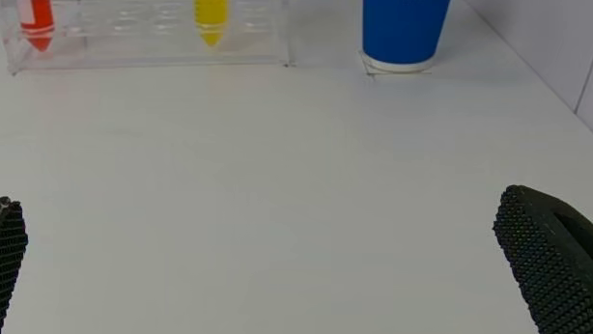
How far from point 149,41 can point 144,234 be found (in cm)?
27.7

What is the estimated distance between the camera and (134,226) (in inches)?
13.66

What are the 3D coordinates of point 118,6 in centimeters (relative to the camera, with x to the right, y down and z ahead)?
(-18.5, -16.6, 65.3)

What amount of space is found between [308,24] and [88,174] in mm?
306

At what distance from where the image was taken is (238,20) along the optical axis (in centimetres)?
60.0

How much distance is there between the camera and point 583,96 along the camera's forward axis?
473 mm

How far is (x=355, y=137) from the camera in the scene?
1.448ft

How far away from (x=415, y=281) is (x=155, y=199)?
0.157 m

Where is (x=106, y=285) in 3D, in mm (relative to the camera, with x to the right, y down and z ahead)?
(-95, 59, 304)

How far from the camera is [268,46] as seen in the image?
0.568 metres

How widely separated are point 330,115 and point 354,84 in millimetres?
57

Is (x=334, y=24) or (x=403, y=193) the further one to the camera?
(x=334, y=24)

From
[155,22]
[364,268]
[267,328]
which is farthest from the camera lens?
[155,22]

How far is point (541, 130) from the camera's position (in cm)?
46.1

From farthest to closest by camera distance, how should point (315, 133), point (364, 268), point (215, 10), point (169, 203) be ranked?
point (215, 10), point (315, 133), point (169, 203), point (364, 268)

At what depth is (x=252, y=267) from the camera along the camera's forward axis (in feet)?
1.055

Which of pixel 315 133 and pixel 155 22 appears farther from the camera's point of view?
pixel 155 22

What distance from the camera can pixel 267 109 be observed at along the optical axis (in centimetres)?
47.3

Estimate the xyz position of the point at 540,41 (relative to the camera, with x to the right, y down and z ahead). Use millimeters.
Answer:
(189, -97, 538)

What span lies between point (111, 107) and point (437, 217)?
0.824ft

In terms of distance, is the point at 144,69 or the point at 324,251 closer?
the point at 324,251

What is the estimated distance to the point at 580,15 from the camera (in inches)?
19.02

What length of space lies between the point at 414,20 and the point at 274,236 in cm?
23.8
